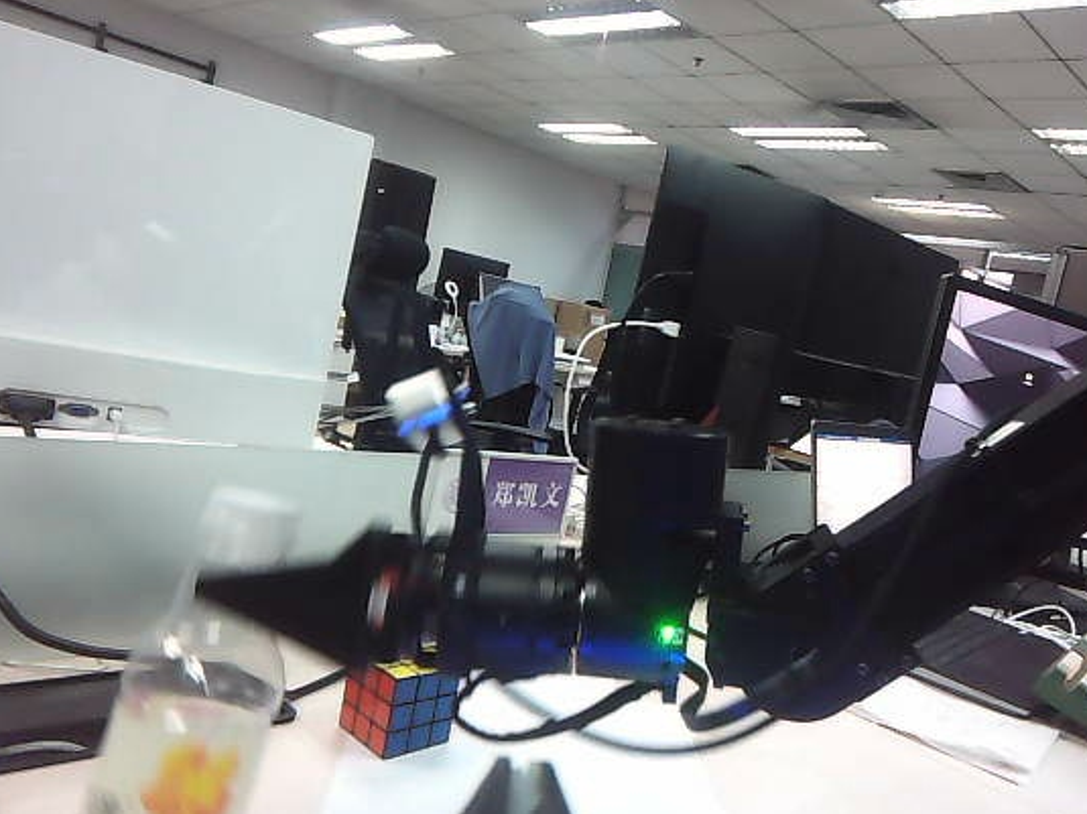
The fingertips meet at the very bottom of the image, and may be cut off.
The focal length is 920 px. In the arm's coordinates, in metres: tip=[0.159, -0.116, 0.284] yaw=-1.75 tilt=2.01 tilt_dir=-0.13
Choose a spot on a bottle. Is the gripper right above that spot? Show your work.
Bottle: at (200, 693)
Where the gripper would land: below the picture
Error right in the picture ≈ -0.141 m
Error up in the picture ≈ 0.268 m
Picture right, in the arm's axes = (cos(yaw), sin(yaw)) = (cos(-1.75), sin(-1.75)) = (-0.178, -0.984)
Picture up, in the arm's axes = (-sin(yaw), cos(yaw)) = (0.984, -0.178)
Move = error right × picture right + error up × picture up = -0.141 × (-0.178, -0.984) + 0.268 × (0.984, -0.178) = (0.289, 0.091) m
Target = tip + move = (0.159, -0.116) + (0.289, 0.091) = (0.448, -0.025) m
Length of the move = √(0.289² + 0.091²) = 0.303 m
Lined up (within 0.02 m)? 0.303 ≥ 0.02, so no
